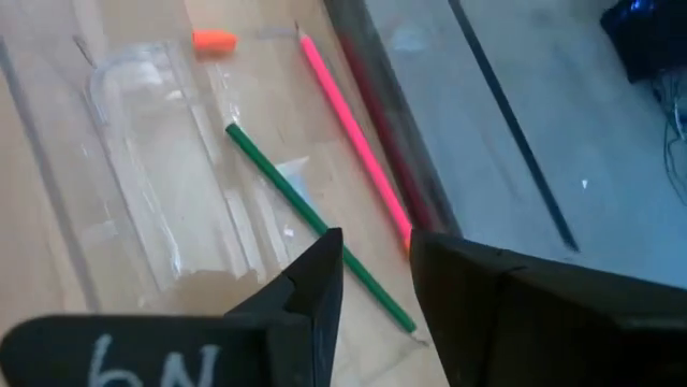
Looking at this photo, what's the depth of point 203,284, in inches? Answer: It's about 7.1 inches away.
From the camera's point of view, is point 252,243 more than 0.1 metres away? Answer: Yes.
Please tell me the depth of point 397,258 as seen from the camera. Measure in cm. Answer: Point 397,258 sits about 22.4 centimetres away.
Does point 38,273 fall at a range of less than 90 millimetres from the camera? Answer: No.
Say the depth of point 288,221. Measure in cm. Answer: It's 20.5 centimetres away.
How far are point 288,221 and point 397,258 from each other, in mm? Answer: roughly 73 millimetres
